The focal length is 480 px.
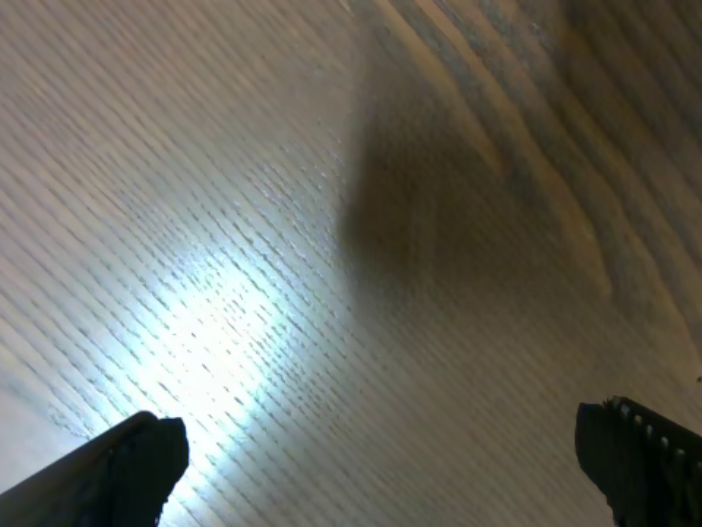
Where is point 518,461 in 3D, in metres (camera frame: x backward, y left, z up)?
(-0.183, -0.066, -0.078)

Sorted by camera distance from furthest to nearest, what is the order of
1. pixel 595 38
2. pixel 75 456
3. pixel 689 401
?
pixel 689 401 → pixel 595 38 → pixel 75 456

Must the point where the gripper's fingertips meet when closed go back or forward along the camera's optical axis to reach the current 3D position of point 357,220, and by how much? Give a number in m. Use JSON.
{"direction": "forward", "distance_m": 0.075}

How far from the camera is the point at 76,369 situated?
187 mm

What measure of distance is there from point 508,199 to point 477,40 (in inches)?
2.16

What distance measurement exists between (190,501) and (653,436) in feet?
0.590

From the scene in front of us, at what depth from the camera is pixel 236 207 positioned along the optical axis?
17.2cm

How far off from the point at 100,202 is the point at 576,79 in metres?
0.173

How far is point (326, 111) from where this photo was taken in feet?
0.538

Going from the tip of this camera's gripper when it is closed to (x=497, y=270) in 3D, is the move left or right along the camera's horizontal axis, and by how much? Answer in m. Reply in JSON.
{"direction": "right", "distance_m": 0.049}

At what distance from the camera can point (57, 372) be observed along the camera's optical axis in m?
0.187

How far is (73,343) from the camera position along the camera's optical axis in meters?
0.185

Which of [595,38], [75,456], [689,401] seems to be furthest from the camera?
[689,401]

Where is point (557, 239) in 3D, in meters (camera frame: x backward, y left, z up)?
(-0.167, -0.075, 0.009)

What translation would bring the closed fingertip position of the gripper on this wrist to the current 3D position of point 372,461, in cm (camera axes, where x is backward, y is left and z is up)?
(-9.1, -0.4, -4.4)

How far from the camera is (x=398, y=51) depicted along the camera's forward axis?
0.159m

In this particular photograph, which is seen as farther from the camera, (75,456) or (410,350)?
(410,350)

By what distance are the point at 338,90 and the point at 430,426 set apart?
0.423ft

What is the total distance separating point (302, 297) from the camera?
0.579ft

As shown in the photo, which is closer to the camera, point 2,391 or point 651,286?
point 651,286

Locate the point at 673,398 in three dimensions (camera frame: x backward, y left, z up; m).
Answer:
(-0.175, -0.125, -0.052)

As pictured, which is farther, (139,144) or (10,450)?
(10,450)

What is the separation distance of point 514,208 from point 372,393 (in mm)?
87

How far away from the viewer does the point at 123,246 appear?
177mm

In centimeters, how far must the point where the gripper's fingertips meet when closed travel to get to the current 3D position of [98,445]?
4.8

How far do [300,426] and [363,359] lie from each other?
0.037 meters

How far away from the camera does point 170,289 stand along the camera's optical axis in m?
0.179
